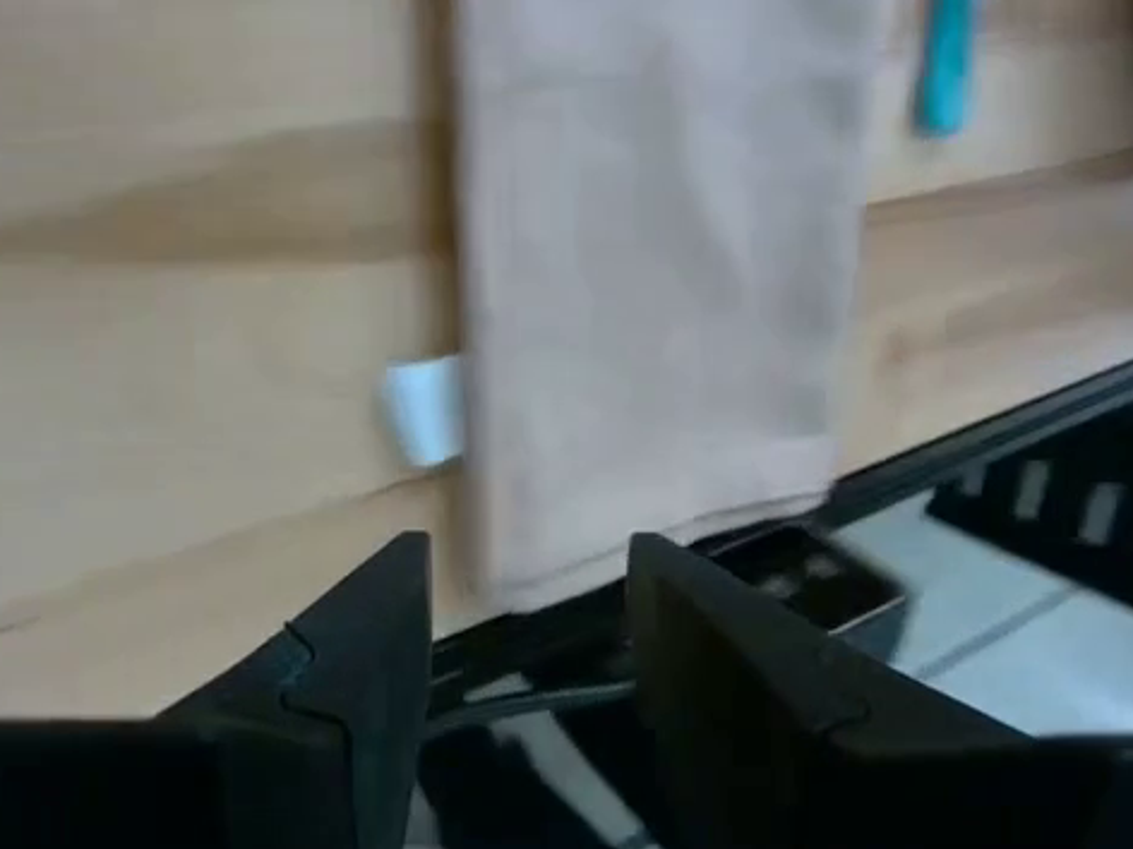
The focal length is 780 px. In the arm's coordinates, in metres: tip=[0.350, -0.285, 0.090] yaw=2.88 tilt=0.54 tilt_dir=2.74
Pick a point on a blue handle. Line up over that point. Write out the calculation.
Blue handle: at (939, 80)
Going straight down, the gripper lands at: (324, 393)
Error right in the image ≈ 0.188 m
Error up in the image ≈ 0.066 m
Image right, in the arm's axes = (cos(yaw), sin(yaw)) = (cos(2.88), sin(2.88)) = (-0.966, 0.259)
Image up, in the arm's axes = (-sin(yaw), cos(yaw)) = (-0.259, -0.966)
Move = error right · image right + error up · image up = 0.188 · (-0.966, 0.259) + 0.066 · (-0.259, -0.966) = (-0.199, -0.015) m
Goal = tip + move = (0.350, -0.285) + (-0.199, -0.015) = (0.151, -0.300) m
Distance to move = √((-0.199)² + (-0.015)²) = 0.200 m
Lined up already (within 0.02 m)? 0.200 ≥ 0.02, so no
